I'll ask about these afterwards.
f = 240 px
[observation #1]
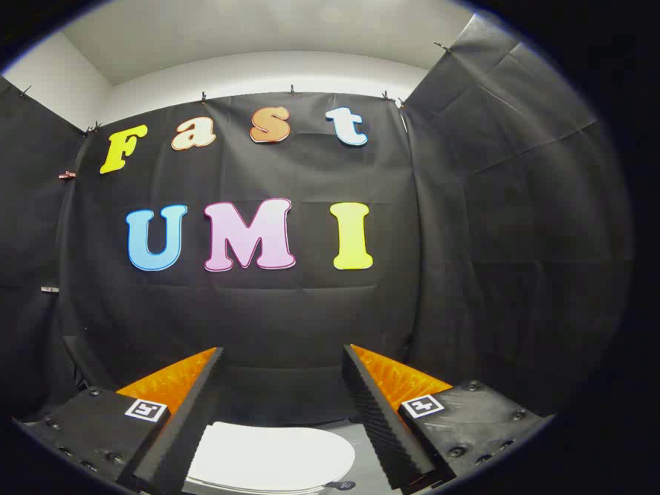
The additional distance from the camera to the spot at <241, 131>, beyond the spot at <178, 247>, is 21.5 cm.
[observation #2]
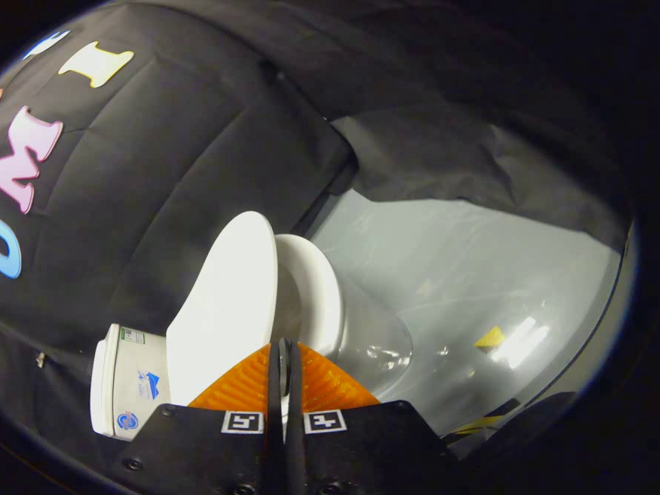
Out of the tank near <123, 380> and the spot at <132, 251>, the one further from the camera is the spot at <132, 251>.
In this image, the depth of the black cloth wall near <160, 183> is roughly 54.8 cm.
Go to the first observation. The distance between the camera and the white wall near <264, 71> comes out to 125.3 cm.
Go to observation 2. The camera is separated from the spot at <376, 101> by 58.5 cm.
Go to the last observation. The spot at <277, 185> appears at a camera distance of 77.4 cm.
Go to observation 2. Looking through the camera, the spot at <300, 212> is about 88.5 cm away.
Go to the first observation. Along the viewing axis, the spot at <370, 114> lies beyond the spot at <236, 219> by 32.0 cm.
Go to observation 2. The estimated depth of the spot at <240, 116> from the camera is 59.1 cm.
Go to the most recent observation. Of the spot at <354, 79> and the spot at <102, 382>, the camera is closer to the spot at <102, 382>.
